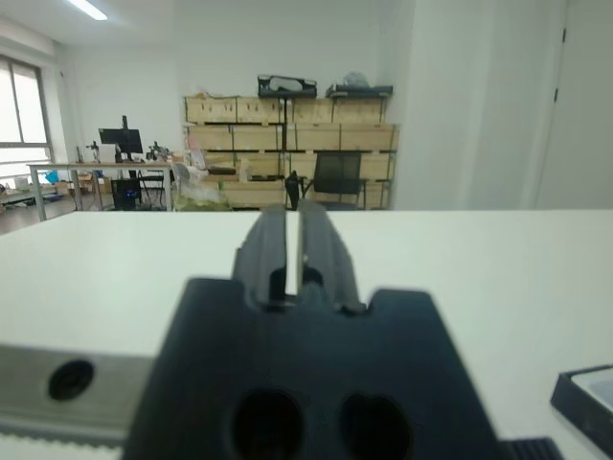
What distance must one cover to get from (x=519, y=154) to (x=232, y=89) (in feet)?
9.23

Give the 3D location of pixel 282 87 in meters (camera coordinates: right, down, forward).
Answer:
(-0.066, -1.269, 2.493)

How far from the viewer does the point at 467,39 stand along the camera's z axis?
2.18 metres

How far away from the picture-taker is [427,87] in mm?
2293

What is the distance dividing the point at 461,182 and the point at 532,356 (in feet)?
8.79

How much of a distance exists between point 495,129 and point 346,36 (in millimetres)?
1730

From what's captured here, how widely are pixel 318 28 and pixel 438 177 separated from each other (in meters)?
1.96

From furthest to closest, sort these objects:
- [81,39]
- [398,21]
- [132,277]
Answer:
[81,39] → [398,21] → [132,277]

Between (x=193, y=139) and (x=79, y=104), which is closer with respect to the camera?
(x=193, y=139)

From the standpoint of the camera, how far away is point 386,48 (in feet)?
8.97

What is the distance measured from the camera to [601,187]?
1821 millimetres

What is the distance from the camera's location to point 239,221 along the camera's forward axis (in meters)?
0.59

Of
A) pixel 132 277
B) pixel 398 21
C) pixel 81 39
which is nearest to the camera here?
pixel 132 277

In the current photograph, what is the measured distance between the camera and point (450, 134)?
7.772 ft

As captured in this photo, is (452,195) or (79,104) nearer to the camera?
(452,195)

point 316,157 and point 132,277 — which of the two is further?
point 316,157

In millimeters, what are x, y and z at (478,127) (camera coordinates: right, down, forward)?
(1564, -858, 2334)

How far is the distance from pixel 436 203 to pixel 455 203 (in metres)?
0.16

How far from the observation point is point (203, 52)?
9.836 feet

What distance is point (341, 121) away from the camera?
2.75 meters

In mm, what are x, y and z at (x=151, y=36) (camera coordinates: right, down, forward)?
(-2103, -2973, 4285)

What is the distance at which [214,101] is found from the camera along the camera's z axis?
269.9cm

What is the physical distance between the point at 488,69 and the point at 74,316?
2977mm
